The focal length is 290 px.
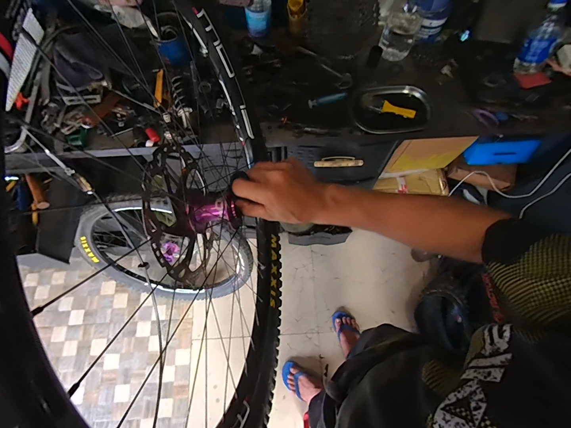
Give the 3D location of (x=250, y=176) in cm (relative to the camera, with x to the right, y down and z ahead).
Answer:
(-4.8, -5.2, 39.9)

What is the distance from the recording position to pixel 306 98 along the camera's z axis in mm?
767

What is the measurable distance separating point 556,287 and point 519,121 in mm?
695

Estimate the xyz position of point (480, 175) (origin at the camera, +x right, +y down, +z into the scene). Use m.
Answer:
(0.727, -0.144, 1.070)

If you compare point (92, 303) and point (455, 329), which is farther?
point (92, 303)

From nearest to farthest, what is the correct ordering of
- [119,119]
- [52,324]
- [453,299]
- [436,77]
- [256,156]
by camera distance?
[256,156] → [119,119] → [436,77] → [453,299] → [52,324]

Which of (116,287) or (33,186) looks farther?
(116,287)

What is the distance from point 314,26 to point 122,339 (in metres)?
1.519

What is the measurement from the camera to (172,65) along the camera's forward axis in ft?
2.604

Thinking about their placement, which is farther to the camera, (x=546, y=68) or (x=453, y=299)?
(x=453, y=299)

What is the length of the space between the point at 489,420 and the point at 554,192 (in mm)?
951

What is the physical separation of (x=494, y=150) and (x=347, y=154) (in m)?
0.605

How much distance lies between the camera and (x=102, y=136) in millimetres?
745

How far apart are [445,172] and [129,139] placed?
1.177 metres

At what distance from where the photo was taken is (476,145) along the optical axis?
103.7 cm

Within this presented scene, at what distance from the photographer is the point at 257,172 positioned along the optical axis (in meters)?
0.395

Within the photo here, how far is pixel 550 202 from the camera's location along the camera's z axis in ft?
2.951

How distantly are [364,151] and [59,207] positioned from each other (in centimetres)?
91.3

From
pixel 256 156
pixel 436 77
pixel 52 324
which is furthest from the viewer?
pixel 52 324

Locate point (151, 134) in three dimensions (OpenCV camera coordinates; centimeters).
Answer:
(-33.7, -19.9, 72.3)

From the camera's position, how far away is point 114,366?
132.5 cm

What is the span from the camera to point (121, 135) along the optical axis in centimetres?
74.1

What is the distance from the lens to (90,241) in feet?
3.663
